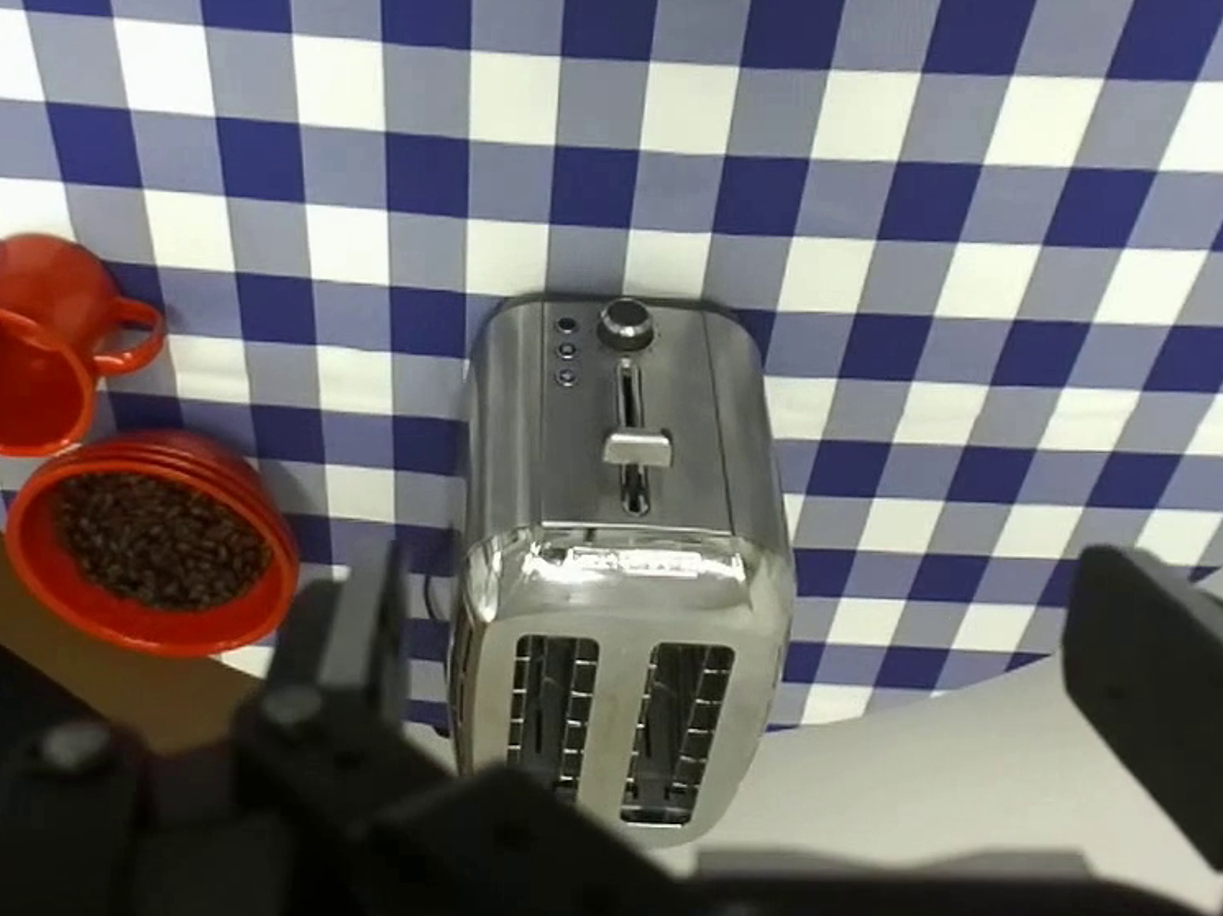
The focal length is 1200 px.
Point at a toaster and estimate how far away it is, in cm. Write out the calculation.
Location: (624, 532)
Opposite edges: (461, 558), (793, 582)
Span in the image = sqrt((793 - 461)^2 + (582 - 558)^2) = 333 px
Physical span ≈ 14.2 cm
Depth = focal length * physical span / span in the image = 1200 * 14.2 / 333 = 51.2 cm
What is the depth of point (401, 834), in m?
0.092
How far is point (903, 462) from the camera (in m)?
0.678
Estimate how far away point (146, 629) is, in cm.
73.5
